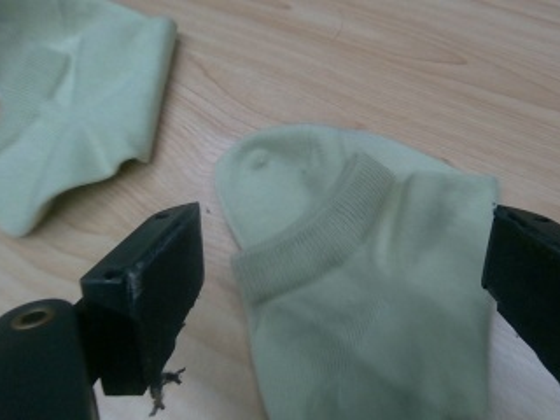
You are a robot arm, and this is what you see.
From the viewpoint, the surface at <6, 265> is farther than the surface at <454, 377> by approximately 39 millimeters.
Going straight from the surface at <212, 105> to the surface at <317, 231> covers 84 millimeters.
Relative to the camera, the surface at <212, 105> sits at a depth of 178 millimeters.
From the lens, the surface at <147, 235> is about 79 millimeters away.
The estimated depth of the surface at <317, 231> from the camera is 134 millimeters.
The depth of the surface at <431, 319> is 113 millimeters.
